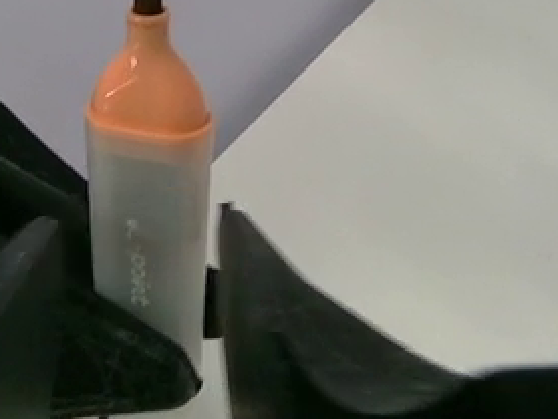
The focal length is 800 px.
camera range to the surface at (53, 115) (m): 0.600
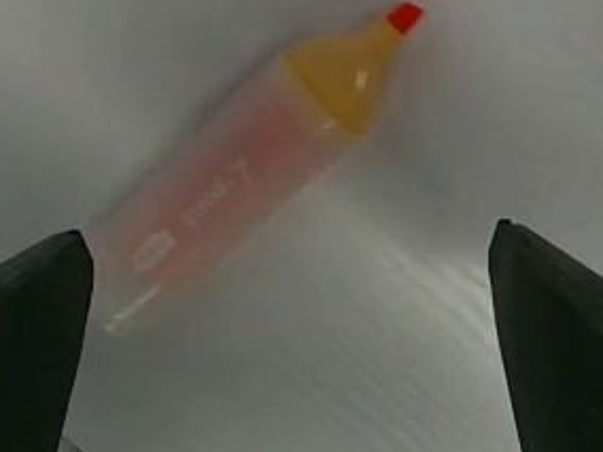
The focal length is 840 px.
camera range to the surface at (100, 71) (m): 0.189
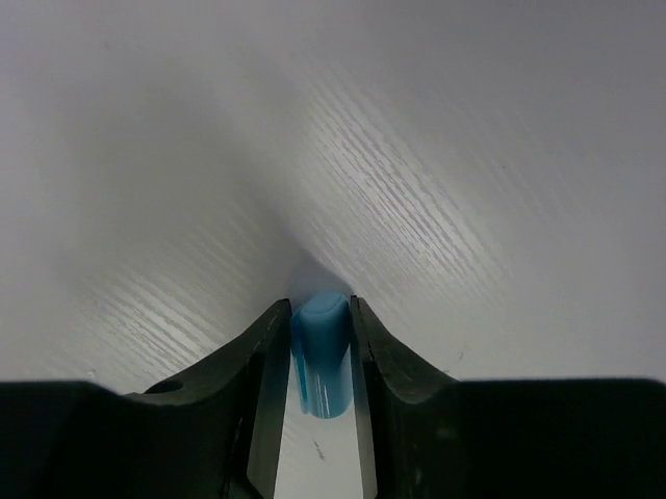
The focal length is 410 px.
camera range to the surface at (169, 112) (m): 0.128
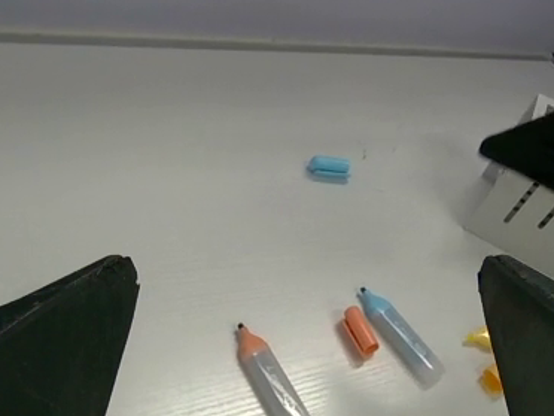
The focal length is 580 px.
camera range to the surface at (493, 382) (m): 0.489
